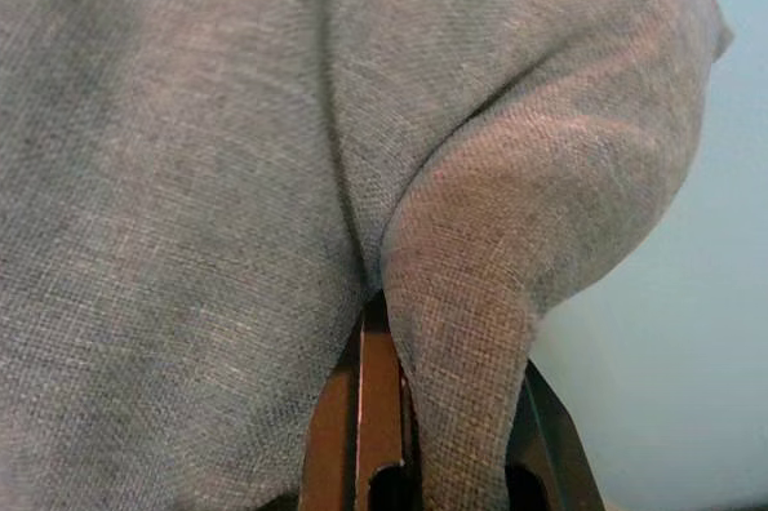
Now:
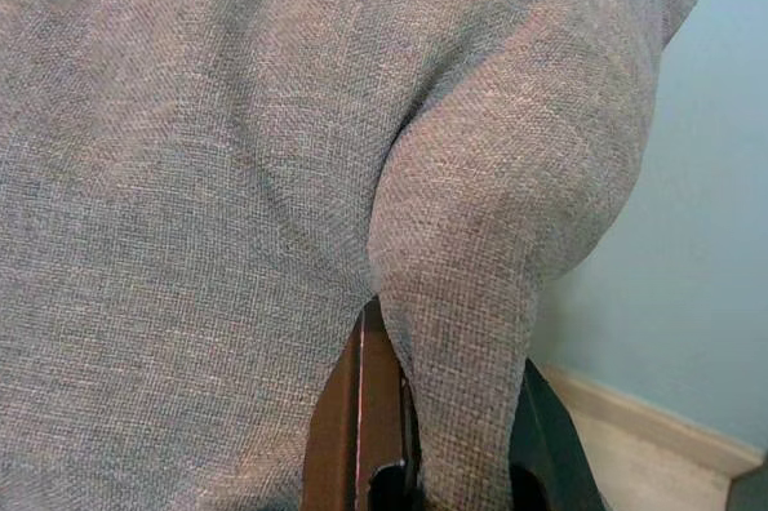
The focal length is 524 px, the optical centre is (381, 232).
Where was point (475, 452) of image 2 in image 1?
moved
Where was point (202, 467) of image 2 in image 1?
moved
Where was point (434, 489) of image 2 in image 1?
moved
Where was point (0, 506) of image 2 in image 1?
out of view
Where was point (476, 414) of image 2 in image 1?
moved
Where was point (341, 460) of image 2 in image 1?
on the gripper
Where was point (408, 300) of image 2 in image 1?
moved
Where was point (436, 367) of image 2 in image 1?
moved
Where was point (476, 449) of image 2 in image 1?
moved
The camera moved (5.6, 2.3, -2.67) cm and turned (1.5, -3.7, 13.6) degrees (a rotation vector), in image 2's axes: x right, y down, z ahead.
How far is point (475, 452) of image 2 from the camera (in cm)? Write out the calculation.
In image 1: it moved, so can't triangulate
Estimated depth ~ 6.5 cm
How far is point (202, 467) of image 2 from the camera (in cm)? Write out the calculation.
In image 1: it moved, so can't triangulate
Estimated depth ~ 10.0 cm
